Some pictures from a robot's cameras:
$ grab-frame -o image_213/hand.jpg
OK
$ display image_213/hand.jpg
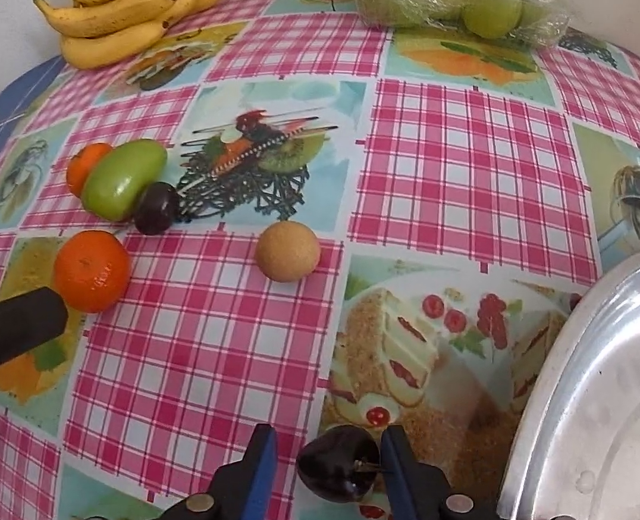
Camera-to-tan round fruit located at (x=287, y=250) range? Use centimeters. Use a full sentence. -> The tan round fruit located at (x=287, y=250) sits 14.2 cm from the camera.
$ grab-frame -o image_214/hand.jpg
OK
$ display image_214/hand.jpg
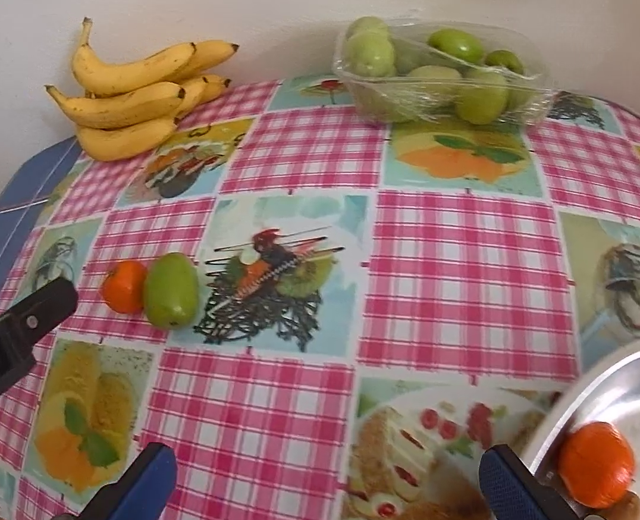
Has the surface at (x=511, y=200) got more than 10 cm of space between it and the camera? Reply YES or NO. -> YES
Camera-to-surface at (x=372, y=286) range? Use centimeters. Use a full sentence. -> The camera's distance to the surface at (x=372, y=286) comes out to 21.0 cm.
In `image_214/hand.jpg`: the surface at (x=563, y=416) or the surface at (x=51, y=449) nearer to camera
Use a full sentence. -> Checking the surface at (x=563, y=416) against the surface at (x=51, y=449), the one with less depth is the surface at (x=563, y=416).
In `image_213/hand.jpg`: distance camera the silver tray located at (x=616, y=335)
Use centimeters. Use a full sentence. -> The camera sees the silver tray located at (x=616, y=335) at a depth of 12.0 cm.
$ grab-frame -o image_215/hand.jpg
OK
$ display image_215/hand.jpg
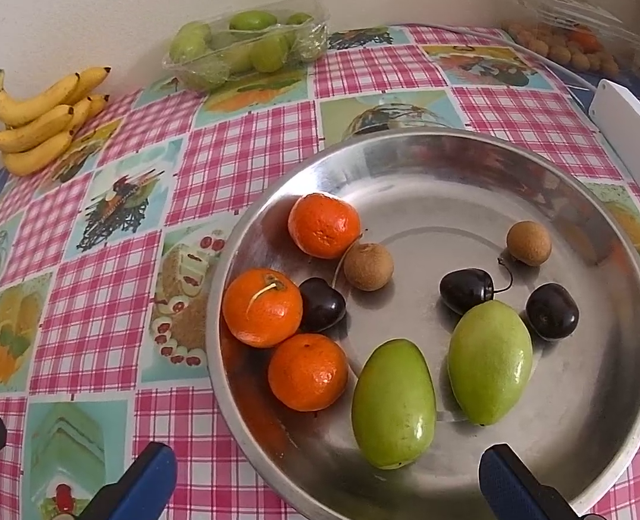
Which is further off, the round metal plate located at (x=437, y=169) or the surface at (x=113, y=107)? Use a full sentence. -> Of the pair the round metal plate located at (x=437, y=169) and the surface at (x=113, y=107), the one farther out is the surface at (x=113, y=107).
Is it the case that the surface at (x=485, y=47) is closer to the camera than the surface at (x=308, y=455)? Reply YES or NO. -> NO
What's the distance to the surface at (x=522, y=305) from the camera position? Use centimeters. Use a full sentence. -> In camera coordinates, the surface at (x=522, y=305) has a depth of 18.0 cm.
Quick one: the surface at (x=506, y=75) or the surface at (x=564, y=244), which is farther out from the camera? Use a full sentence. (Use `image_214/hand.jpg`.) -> Of the surface at (x=564, y=244) and the surface at (x=506, y=75), the camera is farther from the surface at (x=506, y=75).
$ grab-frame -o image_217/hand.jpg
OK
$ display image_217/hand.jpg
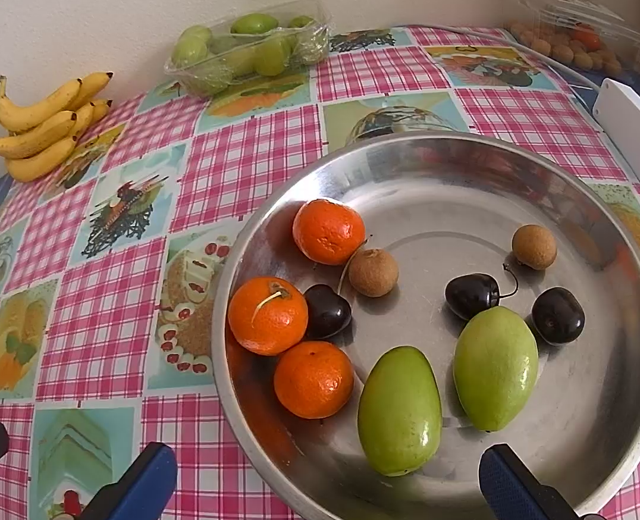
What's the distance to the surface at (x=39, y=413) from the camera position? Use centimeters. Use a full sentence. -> Along the camera's viewing axis, the surface at (x=39, y=413) is 20.4 cm out.
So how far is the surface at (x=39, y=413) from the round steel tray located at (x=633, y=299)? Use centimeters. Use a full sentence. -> The 3D distance between the surface at (x=39, y=413) and the round steel tray located at (x=633, y=299) comes to 40.6 cm.
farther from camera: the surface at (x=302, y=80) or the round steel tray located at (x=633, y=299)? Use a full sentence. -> For the surface at (x=302, y=80) versus the round steel tray located at (x=633, y=299), the deeper object is the surface at (x=302, y=80).
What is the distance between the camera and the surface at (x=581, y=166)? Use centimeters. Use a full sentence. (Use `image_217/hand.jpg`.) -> Seen from the camera, the surface at (x=581, y=166) lies at a depth of 23.2 cm.
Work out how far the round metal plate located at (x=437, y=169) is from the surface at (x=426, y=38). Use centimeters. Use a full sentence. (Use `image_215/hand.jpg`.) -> The round metal plate located at (x=437, y=169) and the surface at (x=426, y=38) are 27.7 cm apart.
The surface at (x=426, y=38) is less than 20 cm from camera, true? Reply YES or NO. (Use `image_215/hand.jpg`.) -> NO
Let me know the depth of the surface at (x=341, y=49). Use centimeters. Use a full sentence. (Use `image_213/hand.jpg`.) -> Relative to the camera, the surface at (x=341, y=49) sits at a depth of 24.0 cm.
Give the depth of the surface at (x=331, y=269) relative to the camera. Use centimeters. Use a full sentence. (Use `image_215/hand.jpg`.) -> The distance between the lens and the surface at (x=331, y=269) is 21.2 cm.
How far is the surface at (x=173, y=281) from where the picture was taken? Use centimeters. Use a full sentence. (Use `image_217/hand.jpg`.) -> Judging by eye, the surface at (x=173, y=281) is 24.0 cm from the camera.
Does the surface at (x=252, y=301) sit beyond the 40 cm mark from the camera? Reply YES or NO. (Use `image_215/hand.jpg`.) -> NO
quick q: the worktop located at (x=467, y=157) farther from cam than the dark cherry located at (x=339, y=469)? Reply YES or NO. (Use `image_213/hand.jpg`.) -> YES
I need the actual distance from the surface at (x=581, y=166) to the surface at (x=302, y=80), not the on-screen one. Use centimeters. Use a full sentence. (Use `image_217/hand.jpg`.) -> Measured point to point, the surface at (x=581, y=166) and the surface at (x=302, y=80) are 27.8 cm apart.
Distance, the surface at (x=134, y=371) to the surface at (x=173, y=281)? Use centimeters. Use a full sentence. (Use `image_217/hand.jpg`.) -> The estimated distance from the surface at (x=173, y=281) to the surface at (x=134, y=371) is 6.7 cm.
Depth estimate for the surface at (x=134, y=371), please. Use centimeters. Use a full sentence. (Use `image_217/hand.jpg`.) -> The camera is separated from the surface at (x=134, y=371) by 20.7 cm.
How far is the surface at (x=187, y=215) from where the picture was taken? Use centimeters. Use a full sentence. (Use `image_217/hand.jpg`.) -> Measured from the camera, the surface at (x=187, y=215) is 27.5 cm away.
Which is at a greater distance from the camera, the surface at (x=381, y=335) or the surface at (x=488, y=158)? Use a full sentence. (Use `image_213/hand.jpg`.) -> Seen from the camera, of the surface at (x=381, y=335) and the surface at (x=488, y=158) the further one is the surface at (x=488, y=158).
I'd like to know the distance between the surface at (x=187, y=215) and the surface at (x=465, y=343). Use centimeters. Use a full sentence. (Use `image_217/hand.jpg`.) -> The distance from the surface at (x=187, y=215) to the surface at (x=465, y=343) is 22.3 cm.
